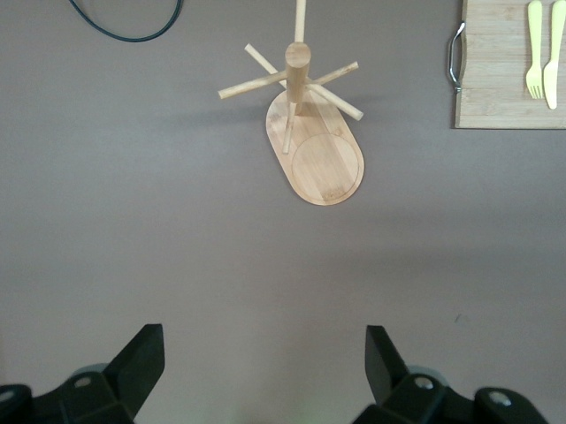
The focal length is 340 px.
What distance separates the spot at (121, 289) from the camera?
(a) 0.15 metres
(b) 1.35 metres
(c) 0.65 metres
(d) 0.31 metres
c

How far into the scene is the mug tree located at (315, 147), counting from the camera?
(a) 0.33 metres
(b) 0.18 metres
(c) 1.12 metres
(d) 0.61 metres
d

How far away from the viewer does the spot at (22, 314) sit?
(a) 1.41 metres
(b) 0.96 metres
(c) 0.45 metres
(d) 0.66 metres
d

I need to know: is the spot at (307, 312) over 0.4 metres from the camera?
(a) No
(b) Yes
b

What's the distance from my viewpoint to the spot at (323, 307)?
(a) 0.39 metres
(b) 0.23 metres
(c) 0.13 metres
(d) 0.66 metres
d

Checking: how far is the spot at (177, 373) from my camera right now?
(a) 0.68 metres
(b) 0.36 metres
a

